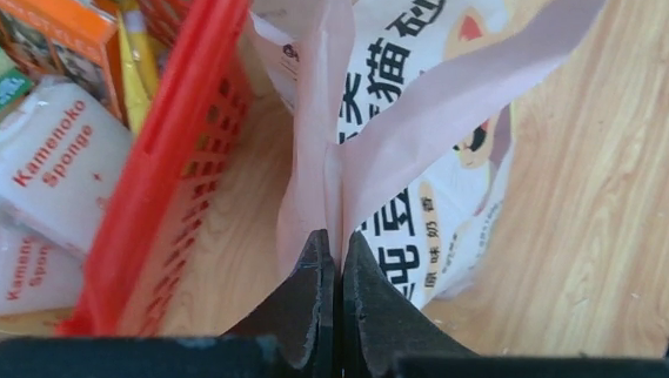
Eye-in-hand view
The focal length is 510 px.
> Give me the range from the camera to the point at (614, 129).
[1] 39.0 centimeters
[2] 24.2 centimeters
1
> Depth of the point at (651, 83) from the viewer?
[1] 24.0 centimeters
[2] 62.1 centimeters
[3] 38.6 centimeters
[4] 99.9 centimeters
3
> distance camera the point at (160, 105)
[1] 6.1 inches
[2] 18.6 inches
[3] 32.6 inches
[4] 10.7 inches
1
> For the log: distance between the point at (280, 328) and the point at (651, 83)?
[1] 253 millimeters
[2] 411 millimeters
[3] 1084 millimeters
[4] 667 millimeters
2
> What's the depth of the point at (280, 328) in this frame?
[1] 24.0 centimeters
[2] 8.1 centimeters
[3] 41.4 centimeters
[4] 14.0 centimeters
2
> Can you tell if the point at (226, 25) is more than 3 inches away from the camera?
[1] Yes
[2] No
1
